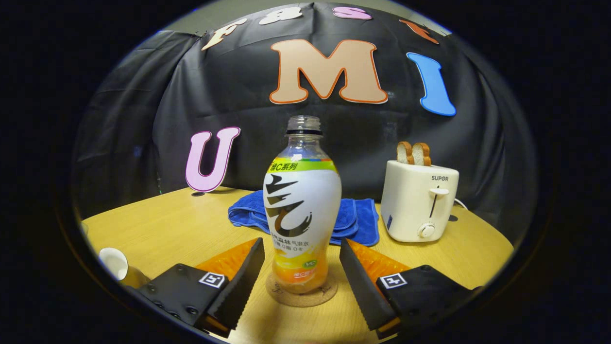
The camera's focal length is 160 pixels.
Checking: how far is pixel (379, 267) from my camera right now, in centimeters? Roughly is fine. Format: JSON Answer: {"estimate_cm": 8}
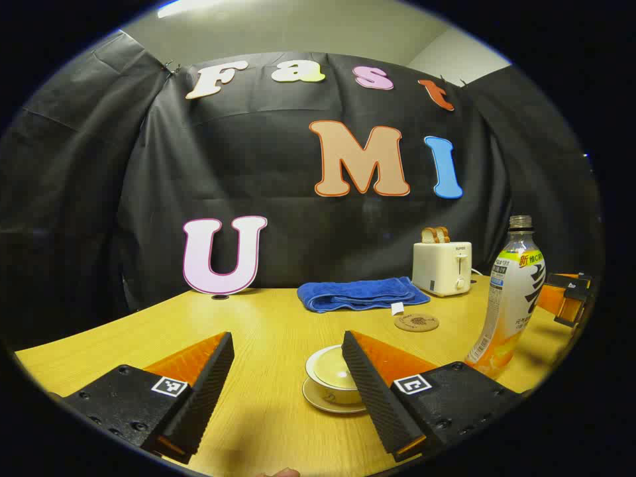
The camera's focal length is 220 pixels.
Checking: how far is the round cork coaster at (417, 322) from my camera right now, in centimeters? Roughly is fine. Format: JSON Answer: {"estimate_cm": 34}
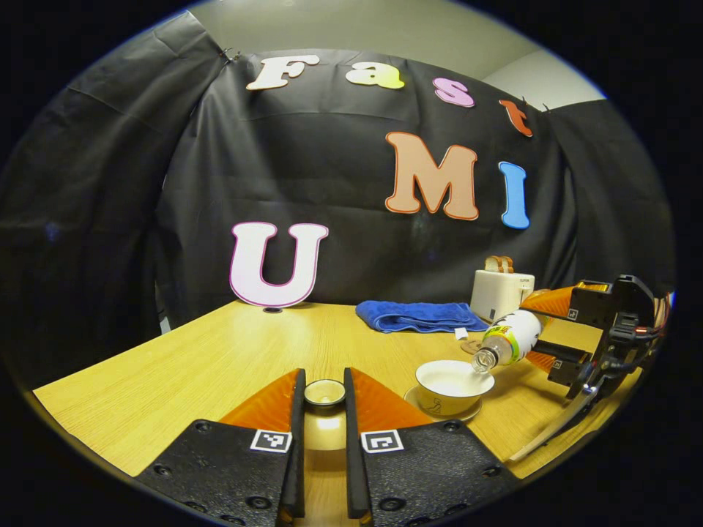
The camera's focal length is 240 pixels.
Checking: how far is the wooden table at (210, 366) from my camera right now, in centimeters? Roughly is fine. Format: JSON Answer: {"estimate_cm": 23}
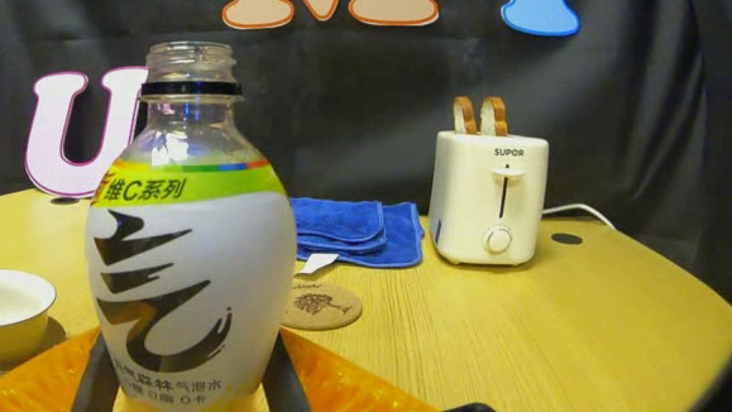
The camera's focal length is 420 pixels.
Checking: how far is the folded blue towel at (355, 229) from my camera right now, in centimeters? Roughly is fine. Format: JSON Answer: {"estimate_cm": 45}
